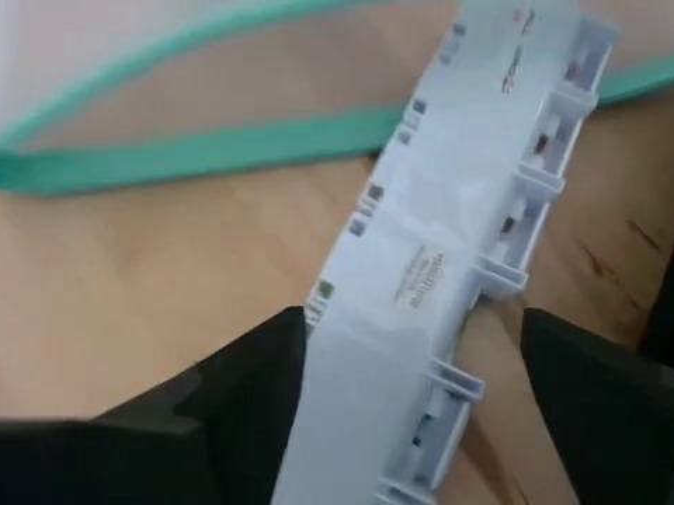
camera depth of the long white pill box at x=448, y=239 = 13cm
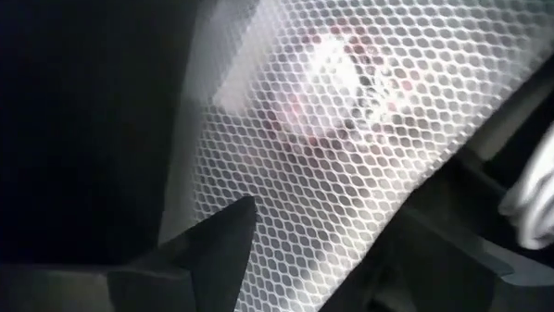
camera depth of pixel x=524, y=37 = 9cm
